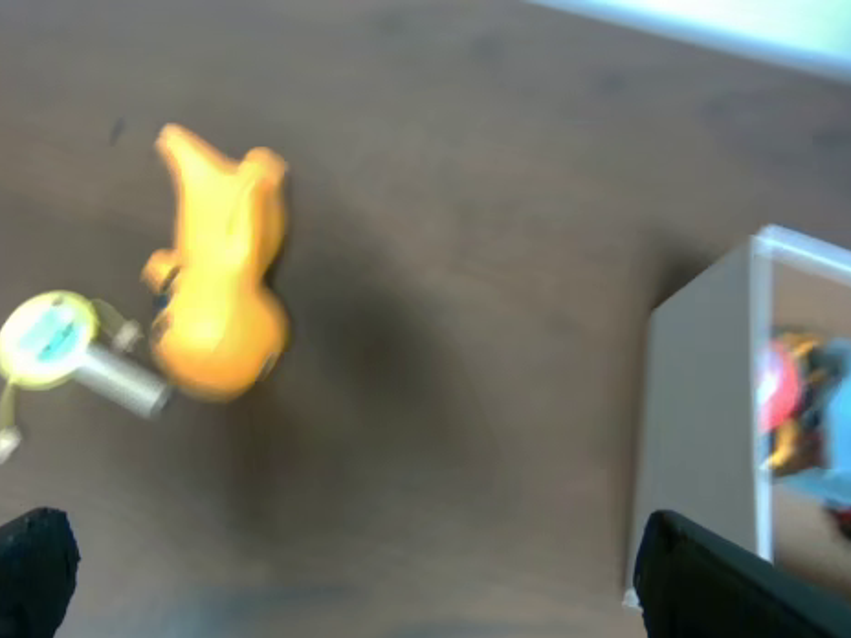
Operator: fingertips to the orange toy at (x=222, y=327) under 100 millimetres? Answer yes or no.
Robot: No
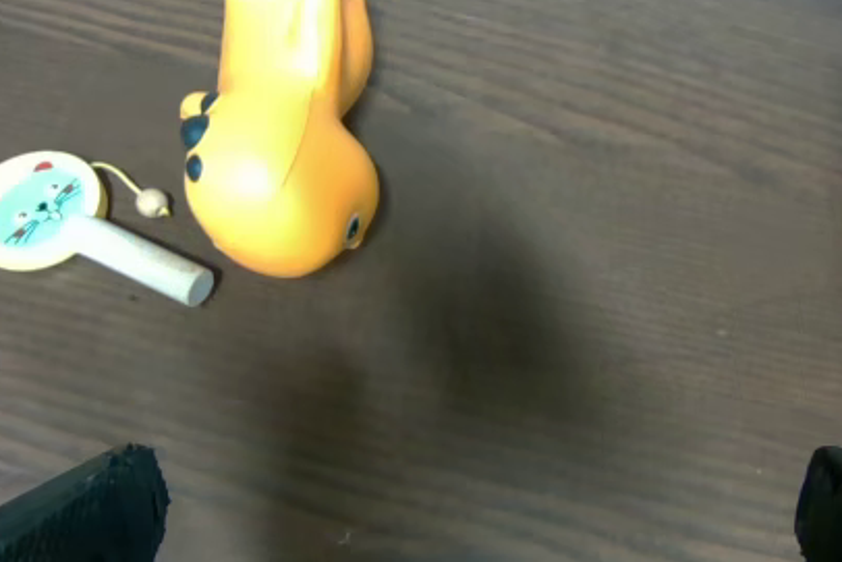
Operator: fingertips to the small round rattle at (x=36, y=202) under 300 millimetres? Answer yes or no.
Robot: Yes
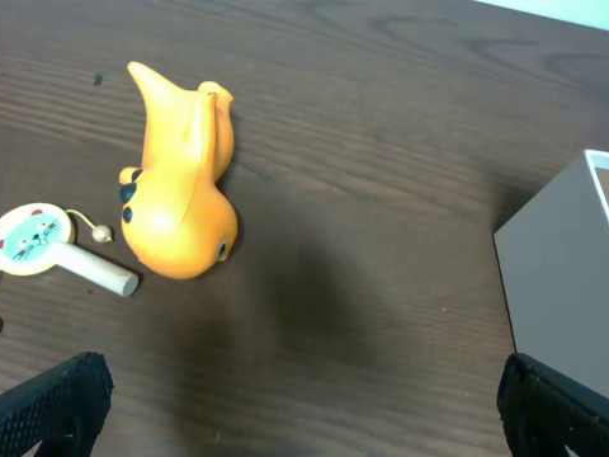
Operator: fingertips to the small drum rattle at (x=32, y=235) under 100 millimetres? Answer yes or no.
Robot: No
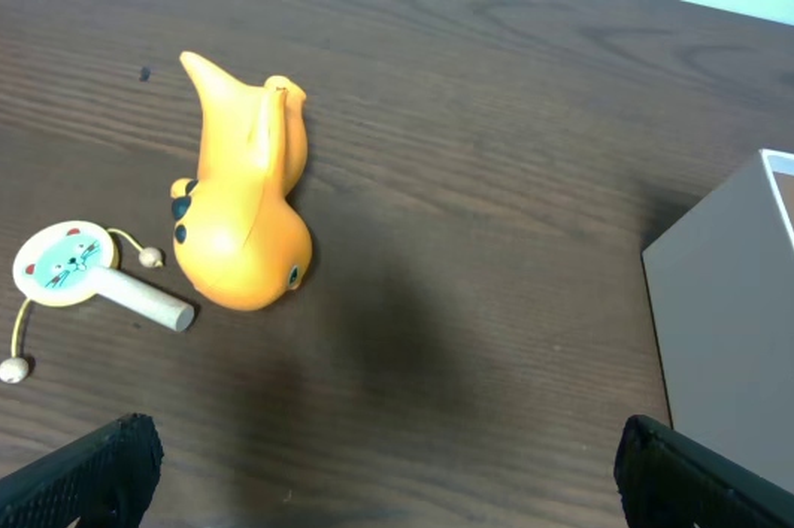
Operator: fingertips to the orange duck-shaped toy at (x=244, y=237) under 300 millimetres? Answer yes or no.
Robot: Yes
